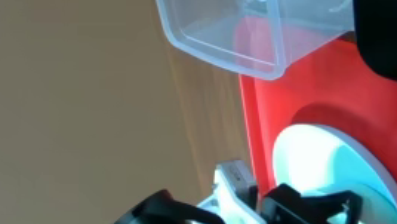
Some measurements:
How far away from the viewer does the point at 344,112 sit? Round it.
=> 47 cm
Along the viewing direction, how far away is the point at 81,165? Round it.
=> 74 cm
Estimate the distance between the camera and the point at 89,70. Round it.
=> 71 cm
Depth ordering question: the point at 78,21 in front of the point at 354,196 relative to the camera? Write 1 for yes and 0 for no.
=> 0
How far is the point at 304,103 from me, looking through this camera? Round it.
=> 51 cm
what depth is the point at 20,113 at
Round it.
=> 66 cm
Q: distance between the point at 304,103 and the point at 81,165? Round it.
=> 38 cm
